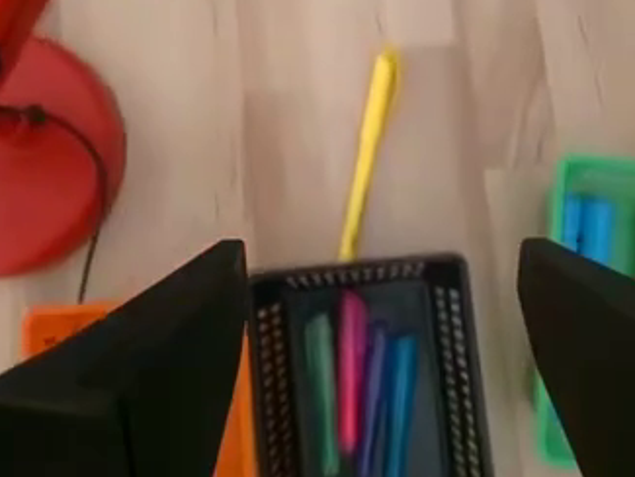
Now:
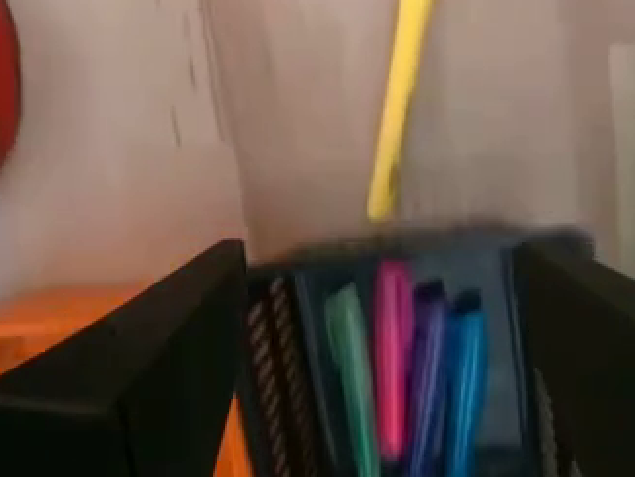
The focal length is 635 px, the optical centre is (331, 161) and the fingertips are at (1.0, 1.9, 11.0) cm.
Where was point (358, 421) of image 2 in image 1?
[324, 418]
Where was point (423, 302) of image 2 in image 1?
[372, 326]
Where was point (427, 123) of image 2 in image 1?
[377, 207]
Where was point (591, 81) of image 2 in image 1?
[474, 188]
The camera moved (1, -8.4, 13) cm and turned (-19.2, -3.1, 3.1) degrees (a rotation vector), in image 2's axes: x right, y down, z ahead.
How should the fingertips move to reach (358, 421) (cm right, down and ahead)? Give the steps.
Match in image 1: (324, 418)
Lens distortion: small
Corrected for the turn = (324, 418) rotated by (19.2, 3.1, -3.1) degrees = (365, 192)
Parallax in y = 192 − 421 = -229 px
Pixels from centre = 192 − 161 = 31 px
Depth = (focal length × move down − pixels from centre × move ahead) ÷ parallax = (635 × (-8.4) − 31 × 13) ÷ (-229) = (-5334 − 403) ÷ (-229) = -5737 ÷ (-229) = 25.1 cm
Right of the camera = (x − centre x) × depth ÷ focal length = (358 − 331) × 25.1 ÷ 635 = 1.1 cm
Down from the camera = (y − centre y) × depth ÷ focal length = (421 − 161) × 25.1 ÷ 635 = 10.3 cm
Offset = (right, down, depth) − fingertips = (1.1, 10.3, 25.1) − (1.0, 1.9, 11.0) = (0.1, 8.4, 14.1) cm
Between the fingers? no
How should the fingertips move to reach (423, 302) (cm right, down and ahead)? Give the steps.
Match in image 1: (372, 326)
Lens distortion: small
Corrected for the turn = (372, 326) rotated by (19.2, 3.1, -3.1) degrees = (408, 107)
Parallax in y = 107 − 302 = -195 px
Pixels from centre = 107 − 161 = -54 px
Depth = (focal length × move down − pixels from centre × move ahead) ÷ parallax = (635 × (-8.4) − (-54) × 13) ÷ (-195) = (-5334 − (-702)) ÷ (-195) = -4632 ÷ (-195) = 23.8 cm
Right of the camera = (x − centre x) × depth ÷ focal length = (423 − 331) × 23.8 ÷ 635 = 3.4 cm
Down from the camera = (y − centre y) × depth ÷ focal length = (302 − 161) × 23.8 ÷ 635 = 5.3 cm
Offset = (right, down, depth) − fingertips = (3.4, 5.3, 23.8) − (1.0, 1.9, 11.0) = (2.4, 3.4, 12.8) cm
Between the fingers? no
